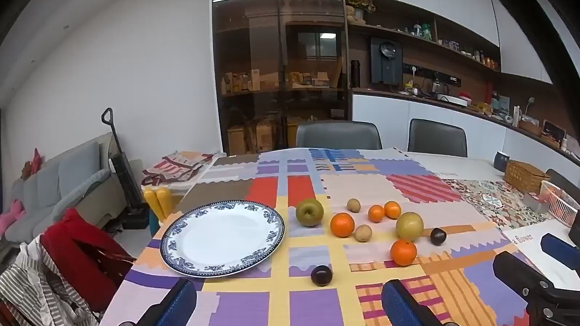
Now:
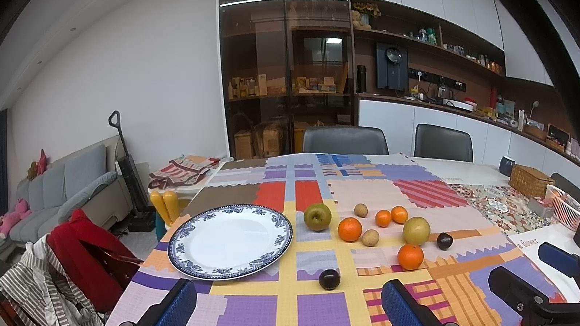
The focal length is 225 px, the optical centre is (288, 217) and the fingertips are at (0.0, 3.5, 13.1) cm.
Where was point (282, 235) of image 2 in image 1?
[274, 231]
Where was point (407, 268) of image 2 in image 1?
[400, 263]
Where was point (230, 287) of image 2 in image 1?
[222, 284]
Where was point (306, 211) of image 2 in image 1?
[299, 206]
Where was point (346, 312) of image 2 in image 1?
[339, 308]
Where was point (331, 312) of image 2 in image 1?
[324, 309]
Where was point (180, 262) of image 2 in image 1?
[173, 259]
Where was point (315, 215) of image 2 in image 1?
[308, 210]
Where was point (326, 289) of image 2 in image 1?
[319, 285]
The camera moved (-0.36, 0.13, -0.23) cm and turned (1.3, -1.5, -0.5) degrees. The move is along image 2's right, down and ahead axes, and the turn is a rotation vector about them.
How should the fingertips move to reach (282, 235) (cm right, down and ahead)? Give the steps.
In image 1: (274, 231)
Lens distortion: small
Without the rotation = (274, 231) rotated by (-1.3, 1.5, 0.5) degrees = (280, 236)
Parallax in x = 280 - 282 = -2 px, too small to triangulate
Depth ~ 36.9 cm
Right of the camera = (x - centre x) * depth / focal length = (282 - 288) * 36.9 / 225 = -1.0 cm
Down from the camera = (y - centre y) * depth / focal length = (235 - 217) * 36.9 / 225 = 3.0 cm
From the fingertips = (right, down, depth) - fingertips = (-1.0, 3.0, 36.9) - (0.0, 3.5, 13.1) = (-1.0, -0.5, 23.8) cm
Between the fingers? no
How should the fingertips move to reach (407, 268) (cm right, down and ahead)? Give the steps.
In image 1: (400, 263)
Lens distortion: too large to triangulate
Depth ~ 28.7 cm
Right of the camera ~ 17.2 cm
Down from the camera ~ 7.3 cm
From the fingertips = (right, down, depth) - fingertips = (17.2, 7.3, 28.7) - (0.0, 3.5, 13.1) = (17.2, 3.8, 15.6) cm
Between the fingers? no
